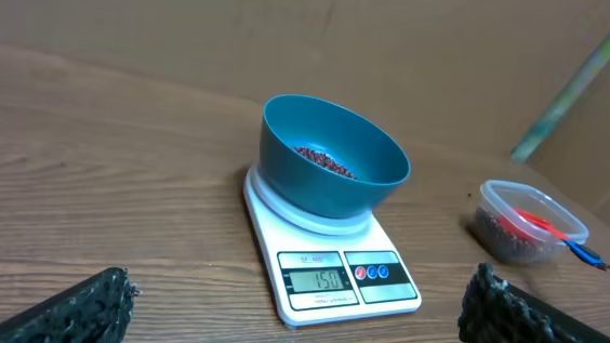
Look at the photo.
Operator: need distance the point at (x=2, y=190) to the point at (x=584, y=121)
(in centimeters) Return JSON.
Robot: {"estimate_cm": 117.4}
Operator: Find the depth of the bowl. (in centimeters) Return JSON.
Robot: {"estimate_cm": 30.0}
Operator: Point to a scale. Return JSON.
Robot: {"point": [329, 282]}
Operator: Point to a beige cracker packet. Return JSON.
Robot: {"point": null}
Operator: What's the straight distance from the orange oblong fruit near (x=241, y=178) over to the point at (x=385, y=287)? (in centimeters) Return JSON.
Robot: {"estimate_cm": null}
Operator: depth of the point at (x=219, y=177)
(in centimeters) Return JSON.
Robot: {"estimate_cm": 40.6}
